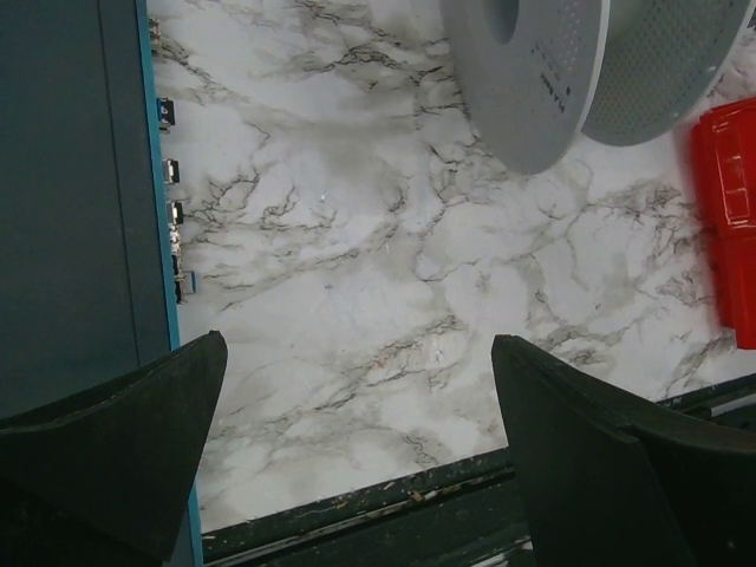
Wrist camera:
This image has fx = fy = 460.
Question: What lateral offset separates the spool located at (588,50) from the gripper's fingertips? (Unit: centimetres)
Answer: Maybe 9 centimetres to the right.

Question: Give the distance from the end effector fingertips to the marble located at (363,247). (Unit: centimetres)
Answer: Close to 18 centimetres.

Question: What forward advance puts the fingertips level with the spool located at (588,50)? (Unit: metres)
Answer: Approx. 0.11 metres.

